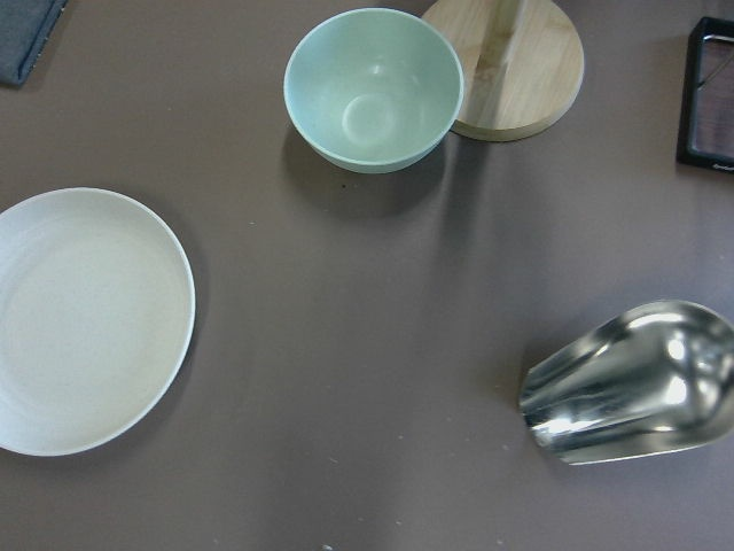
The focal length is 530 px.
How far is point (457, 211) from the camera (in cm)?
43.1
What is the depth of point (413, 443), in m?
0.39
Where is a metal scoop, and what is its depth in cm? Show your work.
Pixel: (643, 387)
Opposite edges: (619, 316), (640, 456)
Size in pixels = sqrt((640 - 619)^2 + (456 - 316)^2) = 142 px
Real size ≈ 9.4 cm
Depth = focal length * real size / size in pixels = 530 * 9.4 / 142 = 35.1 cm
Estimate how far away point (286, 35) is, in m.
0.48
